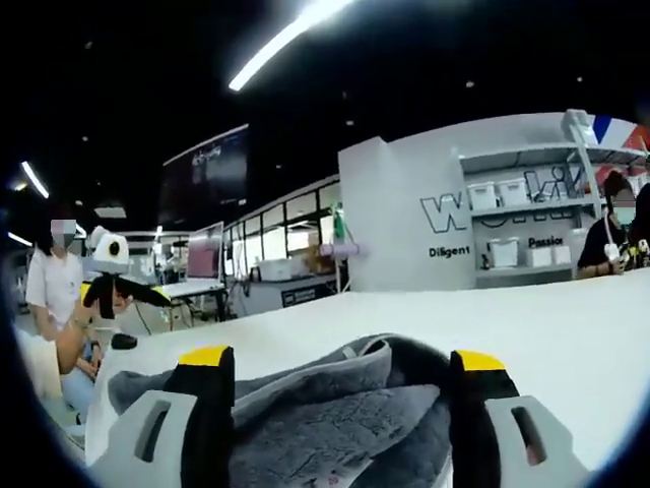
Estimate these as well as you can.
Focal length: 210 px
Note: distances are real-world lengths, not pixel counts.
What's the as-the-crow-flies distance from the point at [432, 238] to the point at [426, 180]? 2.4 ft
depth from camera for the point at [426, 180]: 8.1 ft
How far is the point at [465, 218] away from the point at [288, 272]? 7.2 ft
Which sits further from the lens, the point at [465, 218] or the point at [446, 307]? the point at [465, 218]
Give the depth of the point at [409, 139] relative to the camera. 8.3 ft
